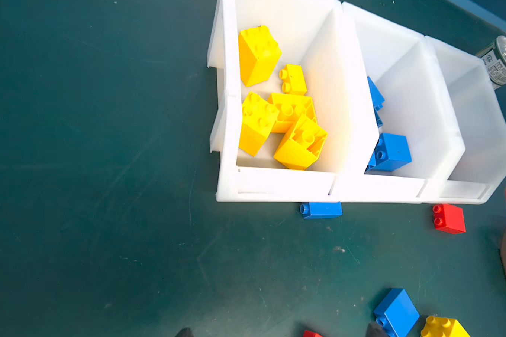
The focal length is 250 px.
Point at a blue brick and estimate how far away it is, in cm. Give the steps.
Location: (395, 312)
Edge pixels: (382, 301), (412, 326)
Size in pixels = √((412 - 382)² + (326 - 301)²) = 39 px
Real size ≈ 3.7 cm
Depth = focal length × real size / size in pixels = 250 × 3.7 / 39 = 23.7 cm
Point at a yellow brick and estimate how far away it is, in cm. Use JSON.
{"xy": [259, 50], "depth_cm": 23.5}
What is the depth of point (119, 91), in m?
0.215
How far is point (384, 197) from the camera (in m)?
0.263
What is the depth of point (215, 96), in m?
0.251
